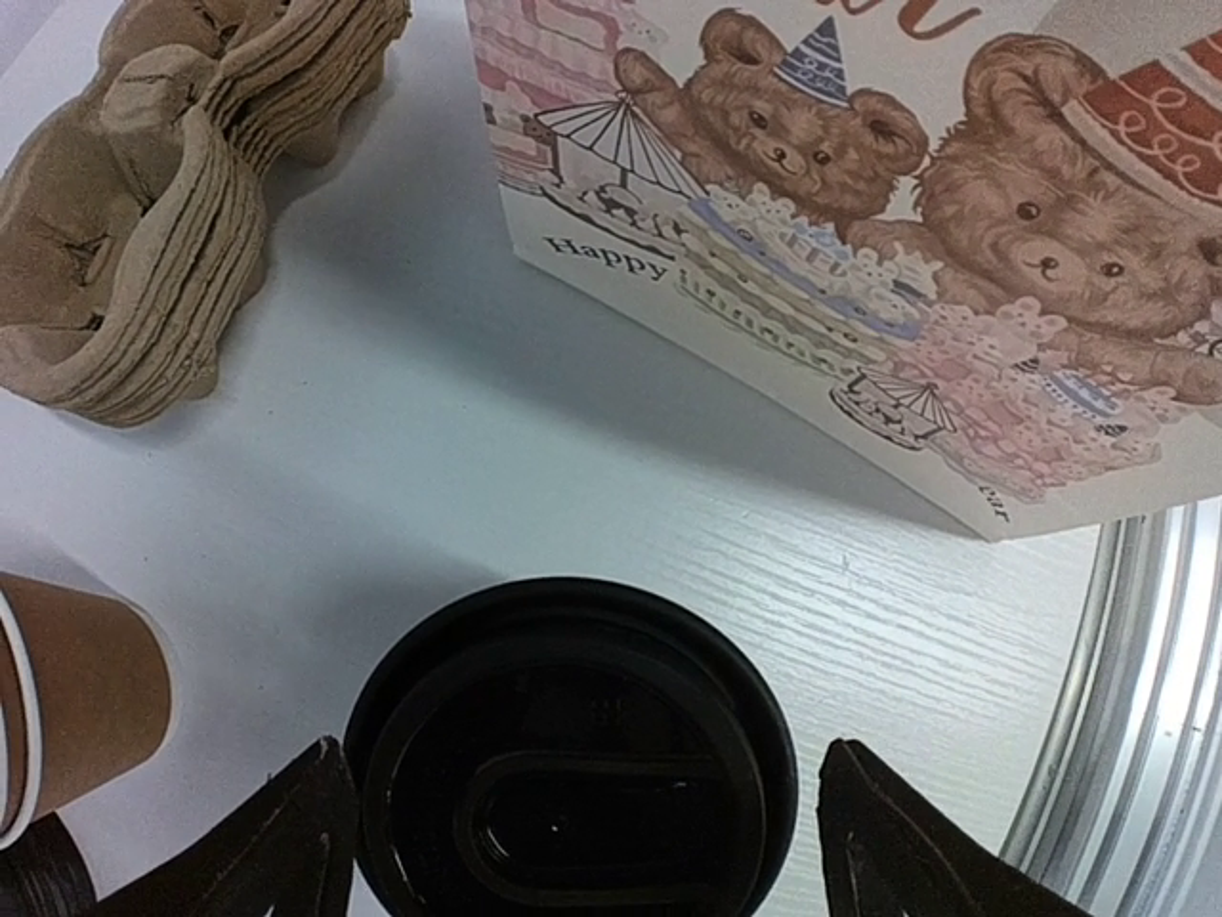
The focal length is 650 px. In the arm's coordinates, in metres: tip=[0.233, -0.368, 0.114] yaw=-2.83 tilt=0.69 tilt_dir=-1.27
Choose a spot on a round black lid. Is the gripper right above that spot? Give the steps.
Round black lid: pixel (569, 755)
Spot straight below the gripper: (591, 779)
Offset right in the picture: about -0.004 m
Offset up in the picture: about 0.004 m
Picture right, in the arm's axes = (cos(yaw), sin(yaw)) = (cos(-2.83), sin(-2.83)) = (-0.952, -0.307)
Picture up, in the arm's axes = (-sin(yaw), cos(yaw)) = (0.307, -0.952)
Move = offset right * picture right + offset up * picture up = -0.004 * (-0.952, -0.307) + 0.004 * (0.307, -0.952) = (0.005, -0.003) m
Target = tip + move = (0.233, -0.368) + (0.005, -0.003) = (0.238, -0.371) m
Distance to move = sqrt(0.005^2 + (-0.003)^2) = 0.006 m
Lined up (within 0.02 m)? 0.006 < 0.02, so yes
